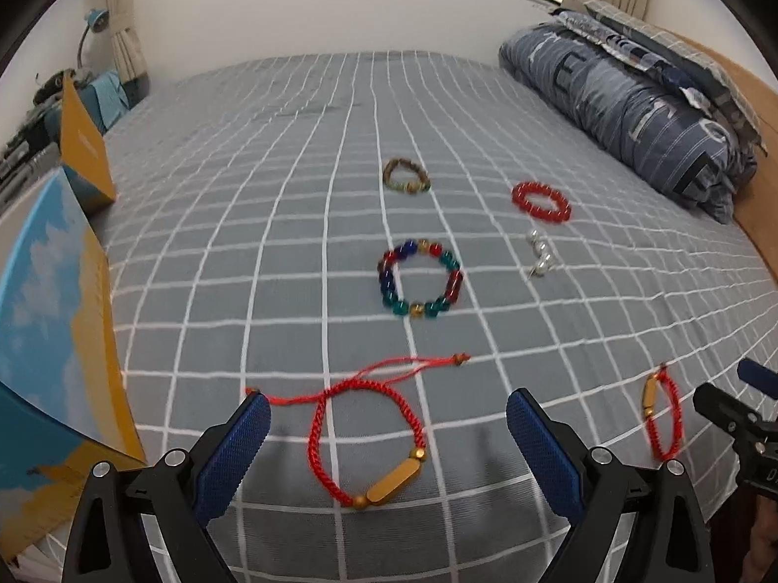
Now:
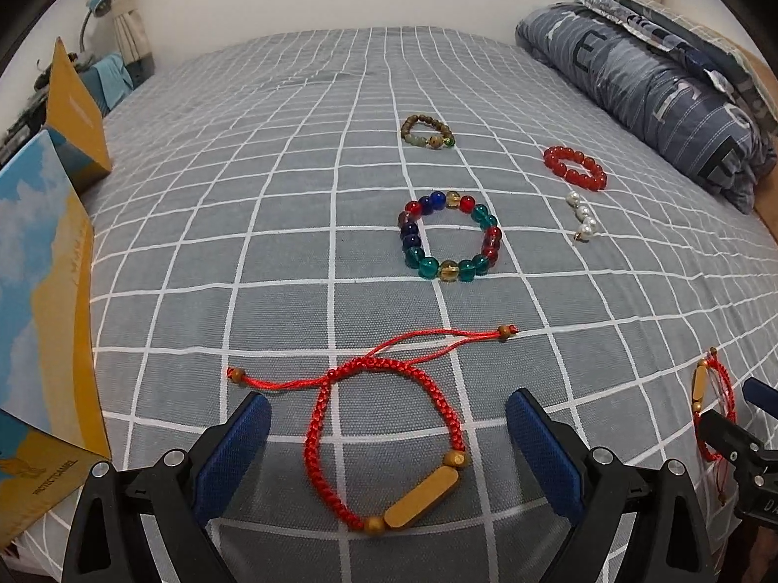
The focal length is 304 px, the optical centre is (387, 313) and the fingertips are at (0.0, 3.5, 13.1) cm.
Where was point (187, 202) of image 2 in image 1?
[197, 243]
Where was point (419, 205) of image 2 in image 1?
[394, 254]
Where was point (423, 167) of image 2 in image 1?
[400, 214]
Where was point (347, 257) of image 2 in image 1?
[336, 299]
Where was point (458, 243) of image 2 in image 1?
[426, 286]
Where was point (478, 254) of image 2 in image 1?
[441, 296]
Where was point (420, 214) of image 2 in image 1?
[395, 261]
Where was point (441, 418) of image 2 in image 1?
[407, 423]
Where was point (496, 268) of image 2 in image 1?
[457, 305]
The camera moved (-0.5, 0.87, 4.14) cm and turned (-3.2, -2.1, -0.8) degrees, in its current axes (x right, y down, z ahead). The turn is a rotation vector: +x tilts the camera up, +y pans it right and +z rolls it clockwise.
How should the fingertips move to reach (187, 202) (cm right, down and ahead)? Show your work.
In image 1: (197, 243)
Lens distortion: too large to triangulate
Estimated depth ≈ 18.1 cm
Right of the camera ≈ -15.0 cm
Down from the camera ≈ -8.3 cm
From the fingertips = (right, down, depth) − fingertips = (-15.0, -8.3, 18.1) − (0.0, 3.5, 13.1) = (-15.0, -11.8, 5.0) cm
Between the fingers? no
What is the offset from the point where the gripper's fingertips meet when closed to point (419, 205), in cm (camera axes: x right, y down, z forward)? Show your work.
In image 1: (394, 254)
Lens distortion: too large to triangulate
Estimated depth ≈ 16.9 cm
Right of the camera ≈ 1.9 cm
Down from the camera ≈ -6.3 cm
From the fingertips = (right, down, depth) − fingertips = (1.9, -6.3, 16.9) − (0.0, 3.5, 13.1) = (1.9, -9.8, 3.8) cm
Between the fingers? no
